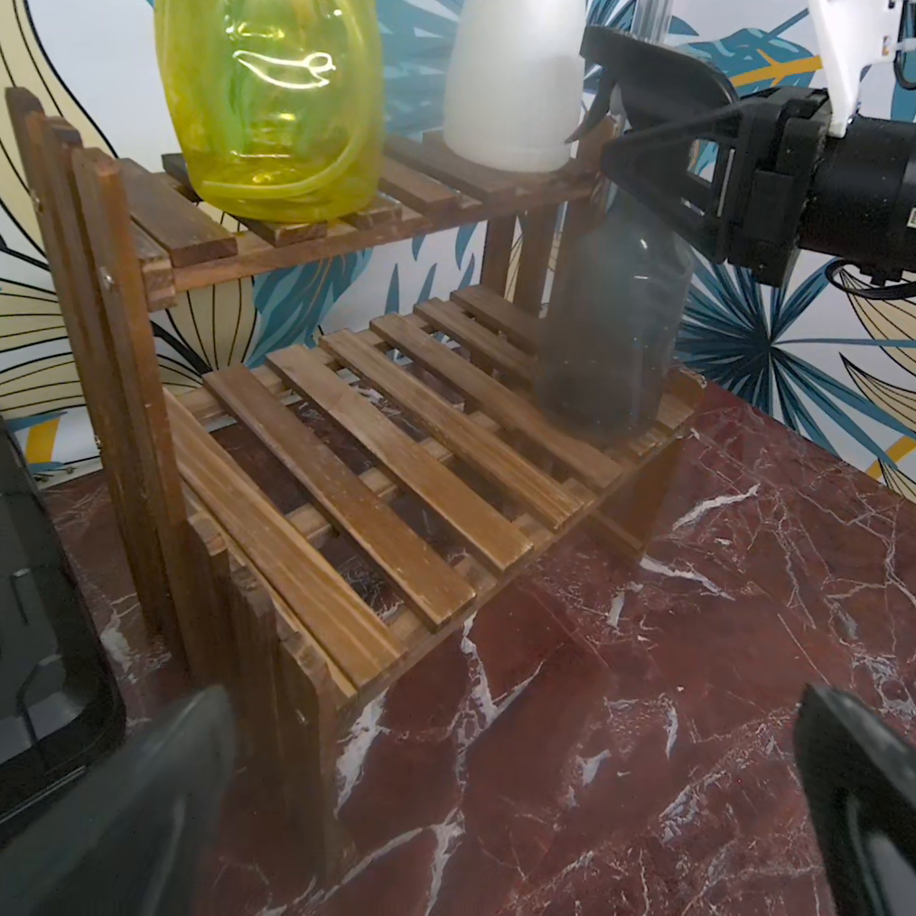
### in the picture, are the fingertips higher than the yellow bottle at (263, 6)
no

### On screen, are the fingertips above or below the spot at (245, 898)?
above

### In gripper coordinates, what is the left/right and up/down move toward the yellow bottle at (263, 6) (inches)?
left by 3.4 inches, up by 3.9 inches

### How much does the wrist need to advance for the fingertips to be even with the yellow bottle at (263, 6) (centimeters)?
17.6 centimeters

